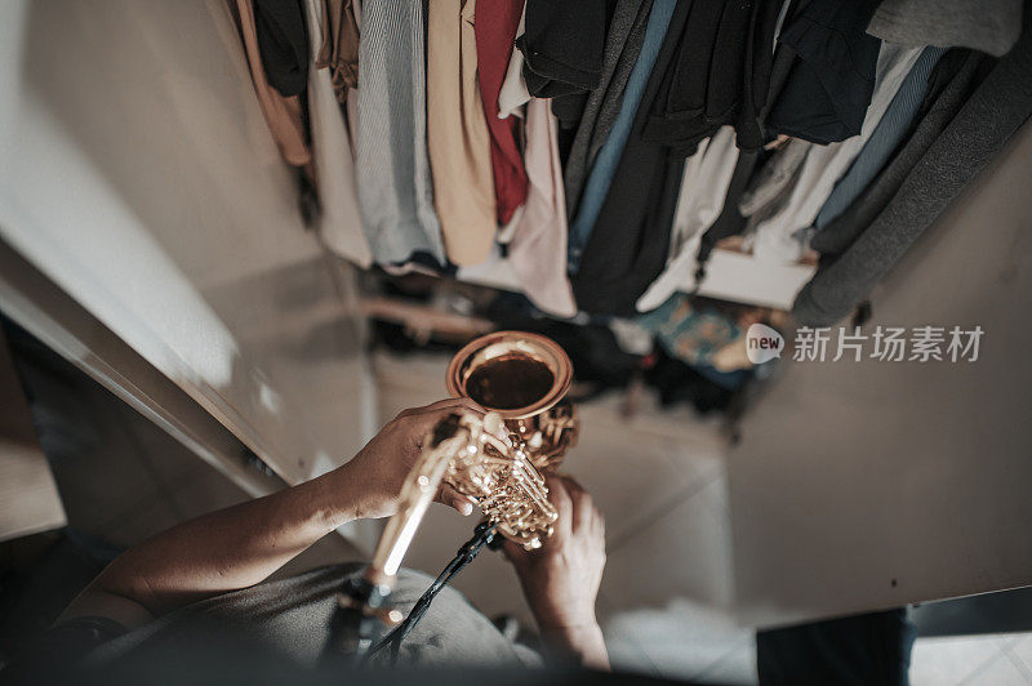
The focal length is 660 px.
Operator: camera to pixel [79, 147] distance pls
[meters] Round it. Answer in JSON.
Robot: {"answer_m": 0.46}
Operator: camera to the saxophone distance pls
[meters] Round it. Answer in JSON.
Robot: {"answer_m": 0.52}
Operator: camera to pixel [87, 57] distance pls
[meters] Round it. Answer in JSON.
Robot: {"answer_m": 0.47}
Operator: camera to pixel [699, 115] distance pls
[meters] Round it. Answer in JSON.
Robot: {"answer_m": 0.61}
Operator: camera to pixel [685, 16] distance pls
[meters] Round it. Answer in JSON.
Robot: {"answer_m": 0.57}
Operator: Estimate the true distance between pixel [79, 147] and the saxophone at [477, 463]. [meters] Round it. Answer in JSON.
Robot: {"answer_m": 0.36}
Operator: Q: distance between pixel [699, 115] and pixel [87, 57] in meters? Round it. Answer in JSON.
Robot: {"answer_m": 0.50}
